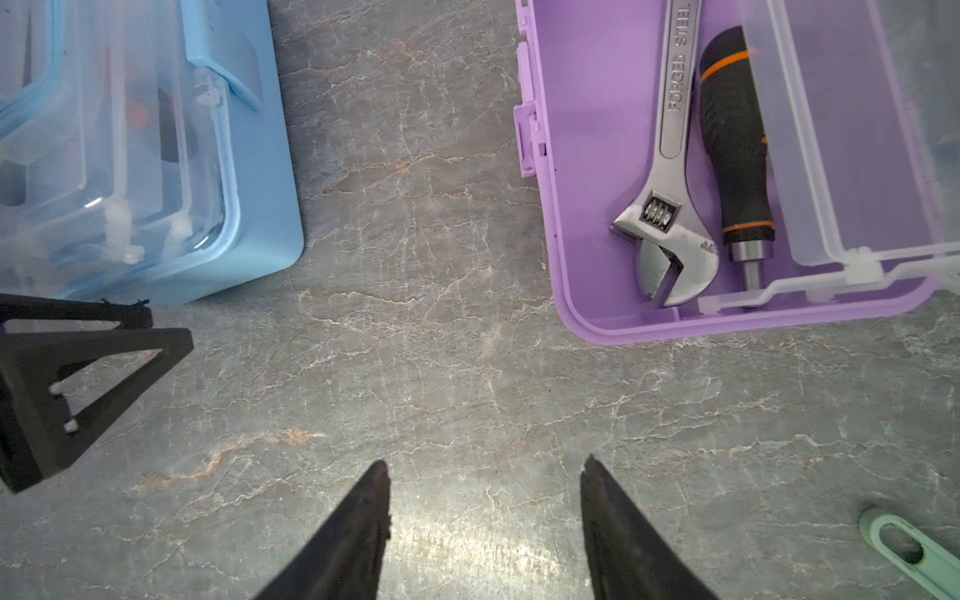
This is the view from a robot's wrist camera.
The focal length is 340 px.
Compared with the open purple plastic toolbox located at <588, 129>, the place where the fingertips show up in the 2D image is lower.
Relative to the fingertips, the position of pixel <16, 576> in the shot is lower.
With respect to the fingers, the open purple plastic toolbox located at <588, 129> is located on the right.
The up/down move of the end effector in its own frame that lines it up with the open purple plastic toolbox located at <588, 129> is 7.8 cm up.
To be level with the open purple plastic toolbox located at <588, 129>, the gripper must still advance 19.8 cm.
